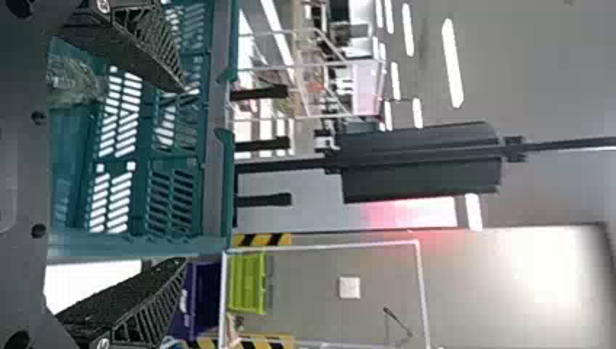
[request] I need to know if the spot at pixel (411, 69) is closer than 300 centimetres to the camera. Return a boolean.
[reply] false
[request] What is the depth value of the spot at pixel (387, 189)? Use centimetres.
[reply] roughly 144 centimetres
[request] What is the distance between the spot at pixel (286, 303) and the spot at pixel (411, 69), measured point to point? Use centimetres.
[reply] roughly 536 centimetres
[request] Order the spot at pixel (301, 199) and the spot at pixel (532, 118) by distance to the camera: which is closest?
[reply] the spot at pixel (301, 199)
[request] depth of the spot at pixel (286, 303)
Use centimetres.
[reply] roughly 200 centimetres
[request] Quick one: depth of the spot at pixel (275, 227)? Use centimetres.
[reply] roughly 218 centimetres
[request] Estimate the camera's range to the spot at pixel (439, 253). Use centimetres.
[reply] roughly 194 centimetres
